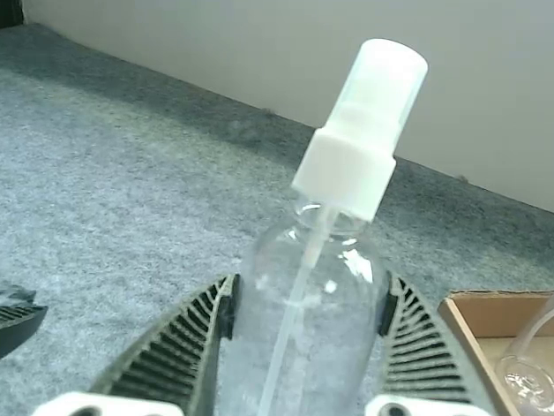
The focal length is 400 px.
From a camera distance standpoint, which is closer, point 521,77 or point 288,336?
point 288,336

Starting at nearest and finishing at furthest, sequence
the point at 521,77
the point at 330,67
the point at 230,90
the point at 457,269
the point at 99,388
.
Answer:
1. the point at 99,388
2. the point at 457,269
3. the point at 521,77
4. the point at 330,67
5. the point at 230,90

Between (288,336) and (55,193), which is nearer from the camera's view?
(288,336)

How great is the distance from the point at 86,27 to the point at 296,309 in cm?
61.9

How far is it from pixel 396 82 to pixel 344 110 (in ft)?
0.051

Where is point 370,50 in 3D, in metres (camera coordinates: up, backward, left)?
(0.044, -0.110, -0.026)

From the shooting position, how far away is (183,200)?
337 millimetres

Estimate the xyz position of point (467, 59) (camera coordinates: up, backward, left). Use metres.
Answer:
(0.141, -0.375, -0.182)

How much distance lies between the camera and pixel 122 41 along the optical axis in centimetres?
56.3

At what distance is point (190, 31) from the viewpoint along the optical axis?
0.503m

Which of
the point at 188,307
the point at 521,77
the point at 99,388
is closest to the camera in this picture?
the point at 99,388

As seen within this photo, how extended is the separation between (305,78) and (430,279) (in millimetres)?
274

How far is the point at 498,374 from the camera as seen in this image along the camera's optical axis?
0.237 metres

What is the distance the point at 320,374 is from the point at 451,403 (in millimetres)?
44

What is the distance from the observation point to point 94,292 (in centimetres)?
25.2

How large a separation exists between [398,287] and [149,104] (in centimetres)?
42.4

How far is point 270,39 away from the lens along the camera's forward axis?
1.508ft

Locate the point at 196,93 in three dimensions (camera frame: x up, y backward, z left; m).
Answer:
(0.149, -0.518, 0.104)

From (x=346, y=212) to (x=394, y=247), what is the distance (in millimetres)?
229

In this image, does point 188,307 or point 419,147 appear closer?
point 188,307

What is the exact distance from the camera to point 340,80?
44.4cm

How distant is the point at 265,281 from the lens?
11.9cm

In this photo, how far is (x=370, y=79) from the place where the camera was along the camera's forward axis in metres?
0.108
